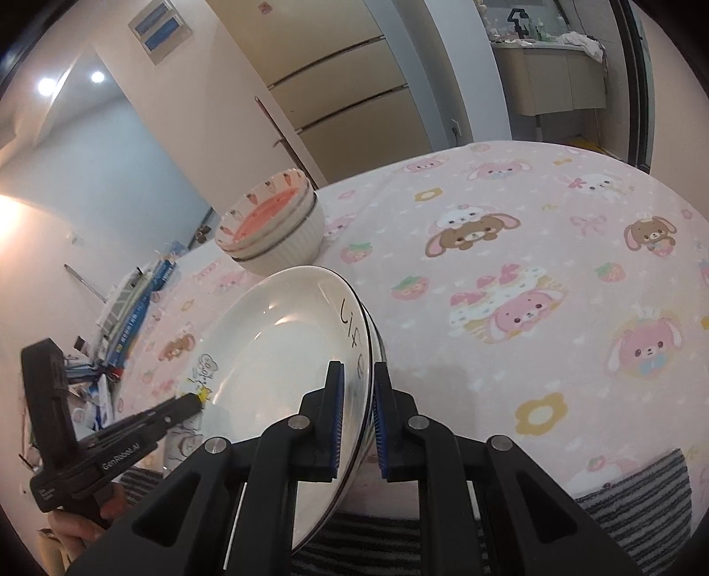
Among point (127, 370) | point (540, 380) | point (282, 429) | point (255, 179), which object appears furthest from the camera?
point (255, 179)

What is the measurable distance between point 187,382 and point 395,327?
183 millimetres

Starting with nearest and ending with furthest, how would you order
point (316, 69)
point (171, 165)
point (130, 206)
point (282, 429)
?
point (282, 429), point (316, 69), point (130, 206), point (171, 165)

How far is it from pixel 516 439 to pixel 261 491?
0.142 meters

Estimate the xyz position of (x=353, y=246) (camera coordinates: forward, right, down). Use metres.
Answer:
(0.294, 0.000, -0.057)

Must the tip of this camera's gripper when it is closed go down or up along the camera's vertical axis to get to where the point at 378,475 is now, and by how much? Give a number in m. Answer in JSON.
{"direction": "down", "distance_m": 0.073}

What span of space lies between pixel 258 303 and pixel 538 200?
0.957 ft

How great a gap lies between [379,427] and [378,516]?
9.8 centimetres

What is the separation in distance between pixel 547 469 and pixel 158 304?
656 mm

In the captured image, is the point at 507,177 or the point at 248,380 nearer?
the point at 248,380

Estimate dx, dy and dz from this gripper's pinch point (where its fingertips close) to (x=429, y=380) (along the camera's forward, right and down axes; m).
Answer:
(0.043, 0.049, 0.018)

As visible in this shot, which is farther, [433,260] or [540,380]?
[433,260]

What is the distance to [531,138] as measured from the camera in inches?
53.34

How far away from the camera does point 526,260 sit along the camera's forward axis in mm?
192

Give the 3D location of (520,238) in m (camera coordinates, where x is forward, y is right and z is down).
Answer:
(0.208, 0.148, -0.054)

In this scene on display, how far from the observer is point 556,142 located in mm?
1345

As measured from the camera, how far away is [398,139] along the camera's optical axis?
1.033 m

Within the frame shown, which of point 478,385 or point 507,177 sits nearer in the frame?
point 478,385

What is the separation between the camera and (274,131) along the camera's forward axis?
1.346m

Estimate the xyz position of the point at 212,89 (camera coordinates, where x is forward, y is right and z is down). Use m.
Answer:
(1.075, -0.831, -1.228)

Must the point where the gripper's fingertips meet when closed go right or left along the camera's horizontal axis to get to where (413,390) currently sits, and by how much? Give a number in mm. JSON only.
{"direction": "right", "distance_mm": 38}

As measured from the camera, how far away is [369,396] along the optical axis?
0.102m

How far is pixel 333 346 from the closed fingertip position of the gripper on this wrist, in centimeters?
3.7

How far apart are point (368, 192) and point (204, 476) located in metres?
0.370

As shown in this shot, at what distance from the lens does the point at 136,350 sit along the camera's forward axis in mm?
404

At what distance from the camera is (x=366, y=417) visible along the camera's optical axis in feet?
0.326

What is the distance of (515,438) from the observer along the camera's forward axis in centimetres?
12.3
